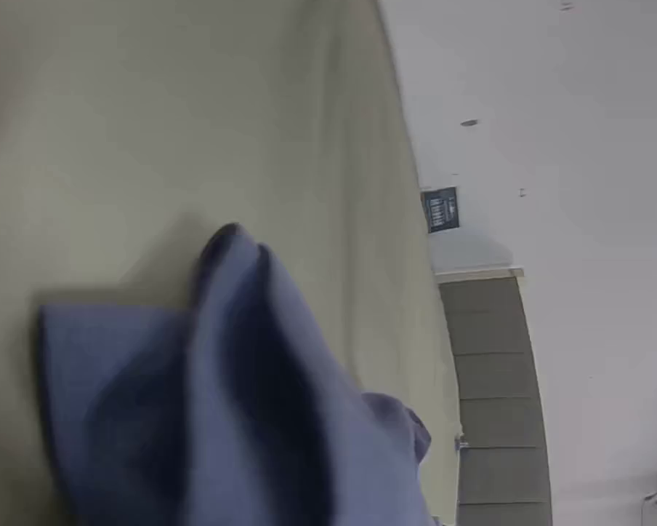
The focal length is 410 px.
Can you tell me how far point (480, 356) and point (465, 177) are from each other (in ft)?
2.10

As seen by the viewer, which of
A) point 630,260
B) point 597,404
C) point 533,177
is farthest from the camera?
point 597,404

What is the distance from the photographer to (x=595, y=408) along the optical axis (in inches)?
84.45

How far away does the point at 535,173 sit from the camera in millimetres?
1168

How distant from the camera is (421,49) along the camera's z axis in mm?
957

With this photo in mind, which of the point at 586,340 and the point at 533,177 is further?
the point at 586,340

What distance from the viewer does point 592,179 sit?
113.2 centimetres

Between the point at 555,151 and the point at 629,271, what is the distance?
65.7 centimetres

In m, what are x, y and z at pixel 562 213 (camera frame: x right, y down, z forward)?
(0.768, -0.203, 1.251)

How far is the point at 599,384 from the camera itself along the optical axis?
76.86 inches

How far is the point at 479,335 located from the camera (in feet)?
4.76

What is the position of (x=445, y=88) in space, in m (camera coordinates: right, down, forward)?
(0.303, -0.471, 1.027)

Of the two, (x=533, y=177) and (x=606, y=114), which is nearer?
(x=606, y=114)

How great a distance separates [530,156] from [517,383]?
0.79 metres

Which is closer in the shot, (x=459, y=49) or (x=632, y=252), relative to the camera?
(x=459, y=49)

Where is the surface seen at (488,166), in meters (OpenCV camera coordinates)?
(0.470, -0.305, 1.184)

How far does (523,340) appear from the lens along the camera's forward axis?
1.43 meters

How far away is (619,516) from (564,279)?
3025 mm

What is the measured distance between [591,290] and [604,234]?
306 mm

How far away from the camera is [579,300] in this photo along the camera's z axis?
4.996 feet

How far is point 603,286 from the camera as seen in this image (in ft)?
4.74

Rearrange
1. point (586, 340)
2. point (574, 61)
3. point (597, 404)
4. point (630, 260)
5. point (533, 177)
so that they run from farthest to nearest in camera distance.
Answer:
point (597, 404) → point (586, 340) → point (630, 260) → point (533, 177) → point (574, 61)

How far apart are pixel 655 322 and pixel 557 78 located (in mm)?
1278
